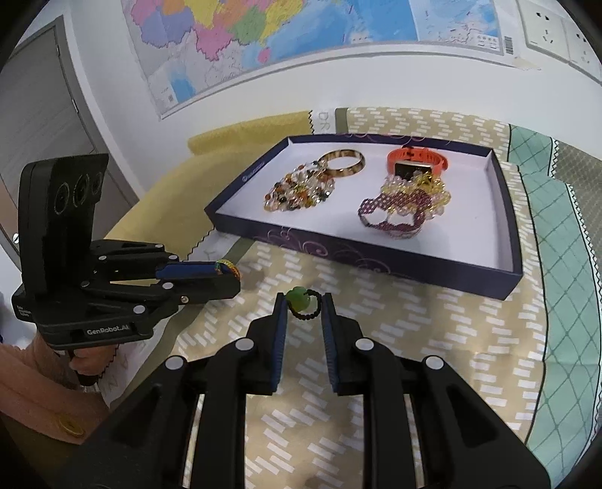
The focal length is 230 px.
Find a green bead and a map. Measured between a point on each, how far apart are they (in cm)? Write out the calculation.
Green bead: at (297, 298), depth ≈ 12.6 cm
Map: at (178, 63), depth ≈ 41.2 cm
Gap in the image plane ≈ 60.5 cm
Depth gap = 41.2 - 12.6 = 28.6 cm
Straight-line distance = √(gap in the image plane² + depth gap²) = √(60.5² + 28.6²) = 66.9 cm
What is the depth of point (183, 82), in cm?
45.9
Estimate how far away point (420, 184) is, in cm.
19.8
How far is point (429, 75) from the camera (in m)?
0.239
